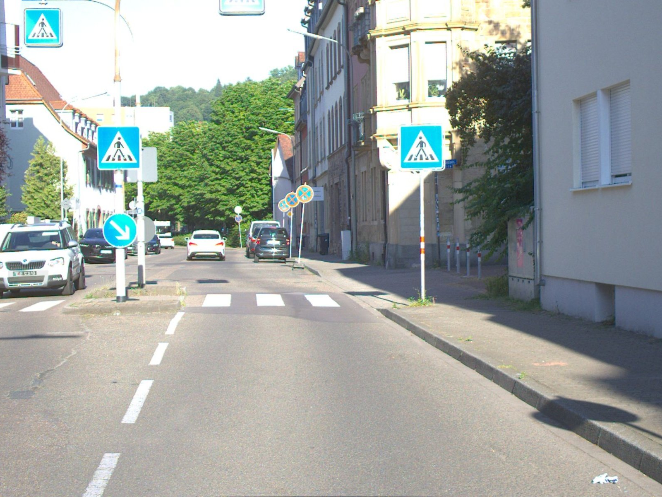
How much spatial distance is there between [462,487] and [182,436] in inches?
105

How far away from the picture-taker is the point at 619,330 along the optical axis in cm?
1849

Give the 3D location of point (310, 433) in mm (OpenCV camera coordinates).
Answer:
(-146, 1346, 10397)

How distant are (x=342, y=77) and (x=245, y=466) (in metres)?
61.5

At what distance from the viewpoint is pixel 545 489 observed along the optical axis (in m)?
8.18

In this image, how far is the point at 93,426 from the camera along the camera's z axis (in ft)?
35.0

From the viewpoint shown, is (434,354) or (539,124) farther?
(539,124)

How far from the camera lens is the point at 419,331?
2029cm

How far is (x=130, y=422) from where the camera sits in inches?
430

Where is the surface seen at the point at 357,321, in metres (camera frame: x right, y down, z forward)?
(0.41, 1.13, 22.24)

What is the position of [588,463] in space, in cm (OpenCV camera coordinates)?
(165, 137, 910)

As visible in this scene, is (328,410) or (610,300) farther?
(610,300)

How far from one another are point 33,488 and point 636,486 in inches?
139

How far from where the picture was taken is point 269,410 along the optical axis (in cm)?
1161

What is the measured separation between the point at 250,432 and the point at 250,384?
310 centimetres

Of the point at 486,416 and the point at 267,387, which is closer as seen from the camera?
the point at 486,416

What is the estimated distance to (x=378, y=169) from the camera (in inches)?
2044

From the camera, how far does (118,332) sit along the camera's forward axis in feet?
65.3

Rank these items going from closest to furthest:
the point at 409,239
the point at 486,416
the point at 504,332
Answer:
the point at 486,416 < the point at 504,332 < the point at 409,239

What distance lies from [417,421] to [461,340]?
6.23 metres

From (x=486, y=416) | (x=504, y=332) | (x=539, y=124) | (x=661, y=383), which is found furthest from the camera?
(x=539, y=124)

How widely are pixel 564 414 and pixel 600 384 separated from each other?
5.14 feet

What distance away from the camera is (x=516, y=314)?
21.8m
